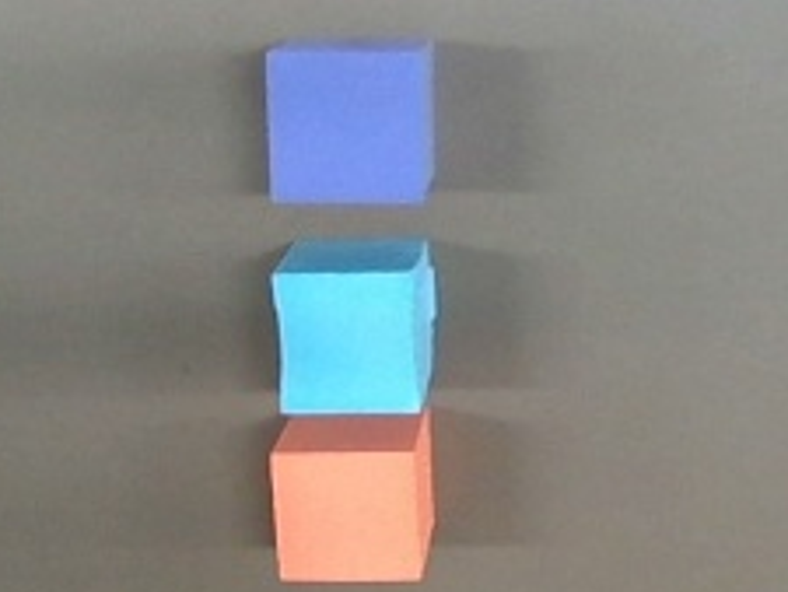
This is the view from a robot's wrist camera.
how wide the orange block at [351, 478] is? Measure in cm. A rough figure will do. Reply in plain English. The orange block at [351, 478] is approximately 7 cm in width.
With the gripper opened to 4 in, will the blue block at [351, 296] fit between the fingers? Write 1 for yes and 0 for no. 1
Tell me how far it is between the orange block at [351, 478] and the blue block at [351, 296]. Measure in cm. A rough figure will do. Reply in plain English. The blue block at [351, 296] lies at a distance from the orange block at [351, 478] of about 8 cm.
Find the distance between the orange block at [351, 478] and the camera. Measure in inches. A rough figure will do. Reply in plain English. In this image, the depth of the orange block at [351, 478] is roughly 22 in.
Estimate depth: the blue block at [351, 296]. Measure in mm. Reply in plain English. The blue block at [351, 296] appears at a camera distance of 560 mm.
